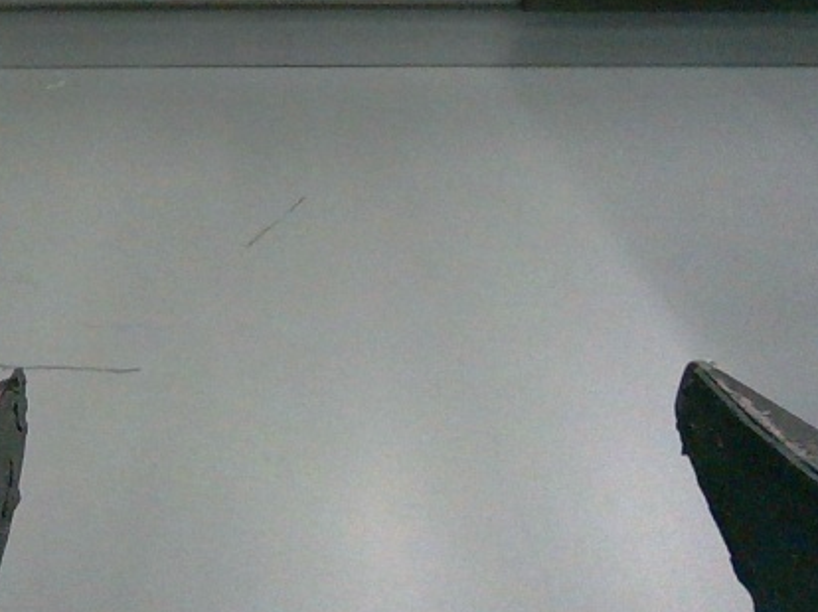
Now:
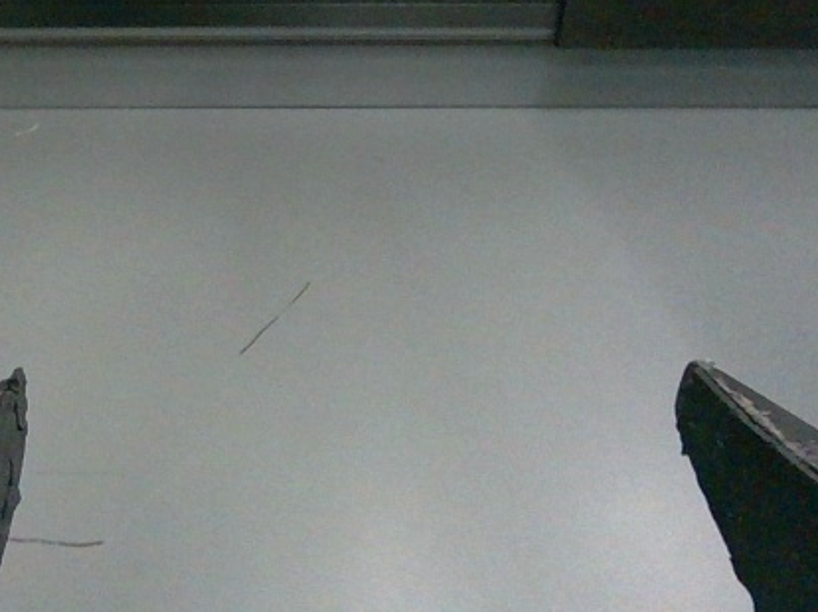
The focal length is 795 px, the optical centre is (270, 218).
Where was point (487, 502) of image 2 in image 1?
[446, 350]
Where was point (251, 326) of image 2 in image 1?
[256, 231]
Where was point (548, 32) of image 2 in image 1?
out of view
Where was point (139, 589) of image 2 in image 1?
[170, 405]
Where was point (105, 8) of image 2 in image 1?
out of view
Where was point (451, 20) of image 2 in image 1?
out of view
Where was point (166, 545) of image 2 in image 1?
[191, 378]
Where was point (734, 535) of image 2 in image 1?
on the gripper
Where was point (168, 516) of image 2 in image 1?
[191, 359]
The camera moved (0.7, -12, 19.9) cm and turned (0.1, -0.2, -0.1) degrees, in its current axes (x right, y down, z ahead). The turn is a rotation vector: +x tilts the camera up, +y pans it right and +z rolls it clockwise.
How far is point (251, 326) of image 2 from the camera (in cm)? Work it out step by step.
In image 1: (256, 231)
Lens distortion: small
Corrected for the turn = (256, 231) rotated by (-0.1, 0.2, 0.1) degrees = (259, 232)
Shift in y = 232 - 326 = -94 px
Pixels from centre = 232 - 218 = 14 px
Depth = (focal length · move down - pixels from centre · move ahead) / shift = (795 · (-12) - 14 · 19.9) / (-94) = (-9540 - 278.6) / (-94) = -9818.6 / (-94) = 104.5 cm
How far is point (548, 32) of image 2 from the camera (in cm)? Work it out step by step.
In image 1: out of view, so can't triangulate
Depth by eye ≈ 147.0 cm
